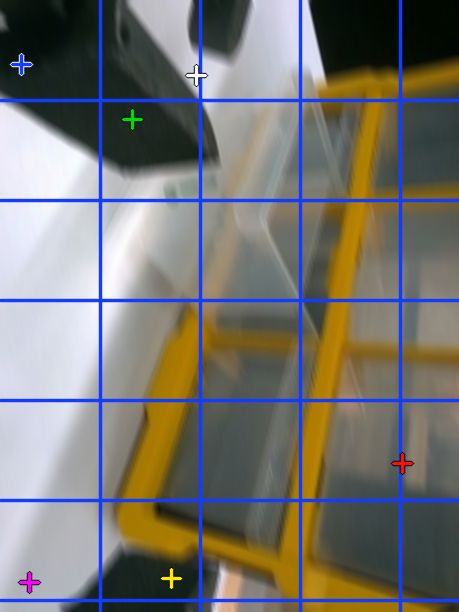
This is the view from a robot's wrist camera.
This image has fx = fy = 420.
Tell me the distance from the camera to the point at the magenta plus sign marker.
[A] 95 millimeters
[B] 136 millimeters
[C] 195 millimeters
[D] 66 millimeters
C
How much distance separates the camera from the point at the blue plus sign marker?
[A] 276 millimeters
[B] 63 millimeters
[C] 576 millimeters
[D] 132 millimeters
B
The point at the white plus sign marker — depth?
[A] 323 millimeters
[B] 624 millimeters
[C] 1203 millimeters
A
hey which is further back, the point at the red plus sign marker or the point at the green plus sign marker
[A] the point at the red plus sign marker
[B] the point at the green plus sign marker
A
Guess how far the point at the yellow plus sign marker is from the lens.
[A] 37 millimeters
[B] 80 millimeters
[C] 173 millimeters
B
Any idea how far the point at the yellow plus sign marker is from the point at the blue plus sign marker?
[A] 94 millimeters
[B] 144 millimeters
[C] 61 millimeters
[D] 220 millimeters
A
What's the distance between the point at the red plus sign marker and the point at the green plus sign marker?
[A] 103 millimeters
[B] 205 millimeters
B
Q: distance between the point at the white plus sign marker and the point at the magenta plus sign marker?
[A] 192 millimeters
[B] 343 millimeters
B
